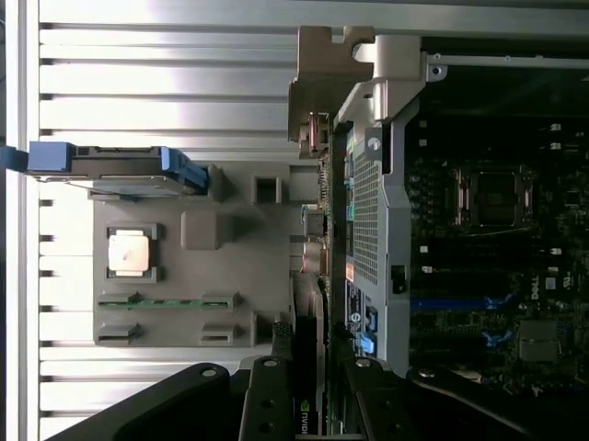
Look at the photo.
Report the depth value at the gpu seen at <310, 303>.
About 13.8 cm from the camera.

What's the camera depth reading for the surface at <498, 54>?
Depth: 25.1 cm.

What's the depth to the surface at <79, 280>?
Estimated at 41.1 cm.

